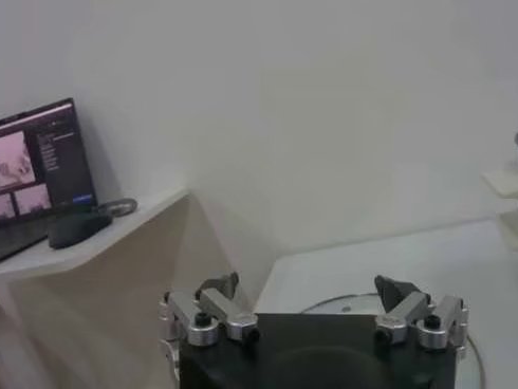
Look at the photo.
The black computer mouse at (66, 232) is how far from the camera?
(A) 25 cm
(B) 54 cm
B
